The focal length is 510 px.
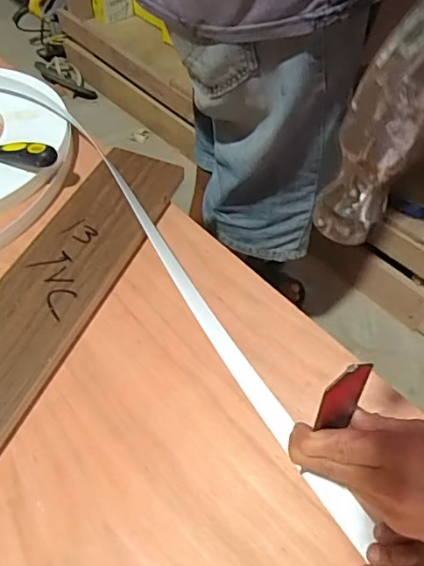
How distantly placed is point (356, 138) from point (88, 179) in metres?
0.489

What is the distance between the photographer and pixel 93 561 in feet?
1.255

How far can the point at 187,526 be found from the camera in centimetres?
40.5

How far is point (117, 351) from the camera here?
1.610 feet

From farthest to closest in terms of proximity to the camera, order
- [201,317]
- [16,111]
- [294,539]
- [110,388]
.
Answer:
[16,111]
[201,317]
[110,388]
[294,539]

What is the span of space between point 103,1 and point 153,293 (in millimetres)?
1173

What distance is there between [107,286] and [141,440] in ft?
0.527

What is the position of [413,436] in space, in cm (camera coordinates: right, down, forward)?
(13.1, 10.1, 35.0)

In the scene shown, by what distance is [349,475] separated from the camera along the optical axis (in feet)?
1.171

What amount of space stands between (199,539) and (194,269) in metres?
0.266

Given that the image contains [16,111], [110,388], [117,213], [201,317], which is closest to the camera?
[110,388]

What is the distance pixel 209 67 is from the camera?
1.723 ft

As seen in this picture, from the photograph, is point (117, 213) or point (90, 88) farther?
point (90, 88)

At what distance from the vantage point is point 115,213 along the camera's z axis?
586mm

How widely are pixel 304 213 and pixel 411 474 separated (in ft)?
1.439

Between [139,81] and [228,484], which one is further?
[139,81]

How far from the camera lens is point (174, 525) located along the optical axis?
0.404 meters

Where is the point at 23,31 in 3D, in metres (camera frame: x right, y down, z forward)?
(-0.625, -0.830, 1.646)

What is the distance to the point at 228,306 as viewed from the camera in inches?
20.95

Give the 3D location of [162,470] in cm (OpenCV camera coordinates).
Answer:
(-4.2, 15.8, 43.0)

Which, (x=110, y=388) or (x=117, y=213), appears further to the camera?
(x=117, y=213)

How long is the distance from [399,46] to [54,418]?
1.295ft

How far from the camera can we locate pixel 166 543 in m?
0.395
